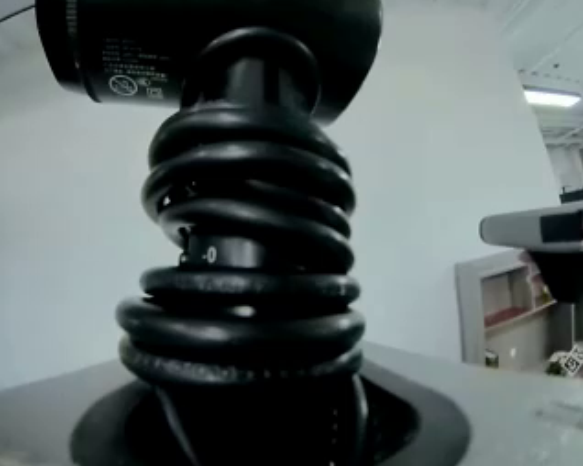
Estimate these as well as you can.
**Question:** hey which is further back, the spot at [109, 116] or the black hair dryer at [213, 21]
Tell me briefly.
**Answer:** The spot at [109, 116], by depth.

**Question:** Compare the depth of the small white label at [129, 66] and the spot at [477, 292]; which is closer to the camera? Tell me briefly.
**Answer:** Pretty sure it's the small white label at [129, 66].

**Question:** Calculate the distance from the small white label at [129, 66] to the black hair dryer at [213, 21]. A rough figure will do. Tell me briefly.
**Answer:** Approximately 36 mm.

